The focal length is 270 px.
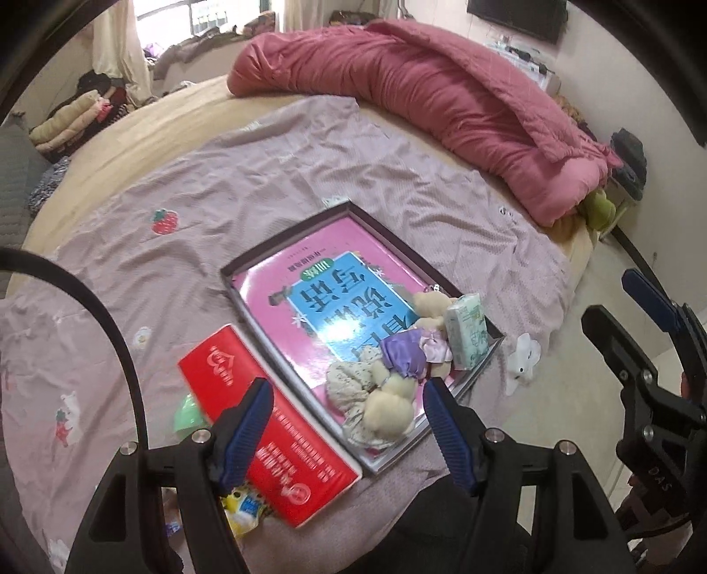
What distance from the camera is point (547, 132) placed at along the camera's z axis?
341 mm

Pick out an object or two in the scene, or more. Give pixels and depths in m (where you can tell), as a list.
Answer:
- shallow dark-rimmed box (283,252): 0.371 m
- green ball (188,415): 0.226 m
- red carton (265,437)
- pink quilt (442,115): 0.513 m
- yellow packet (245,508): 0.198 m
- pink dress (435,346): 0.289 m

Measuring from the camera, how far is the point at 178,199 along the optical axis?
426 millimetres

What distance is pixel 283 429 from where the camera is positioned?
192 mm

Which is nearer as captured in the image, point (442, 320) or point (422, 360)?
point (422, 360)

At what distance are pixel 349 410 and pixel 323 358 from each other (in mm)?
69

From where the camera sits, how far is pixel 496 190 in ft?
1.641

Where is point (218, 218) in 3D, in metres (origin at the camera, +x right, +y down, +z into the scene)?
(-0.224, -0.151, 0.404)

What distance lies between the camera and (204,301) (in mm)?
334

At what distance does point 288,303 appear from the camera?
33.6cm

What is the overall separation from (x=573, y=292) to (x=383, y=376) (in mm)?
487

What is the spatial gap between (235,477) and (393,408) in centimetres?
18.7

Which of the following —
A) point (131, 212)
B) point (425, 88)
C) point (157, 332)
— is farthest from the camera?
point (425, 88)

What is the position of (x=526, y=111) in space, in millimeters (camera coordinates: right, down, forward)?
(357, -400, 351)

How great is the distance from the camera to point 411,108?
576mm

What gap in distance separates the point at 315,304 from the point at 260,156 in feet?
1.278

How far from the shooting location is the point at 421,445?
25.7 cm
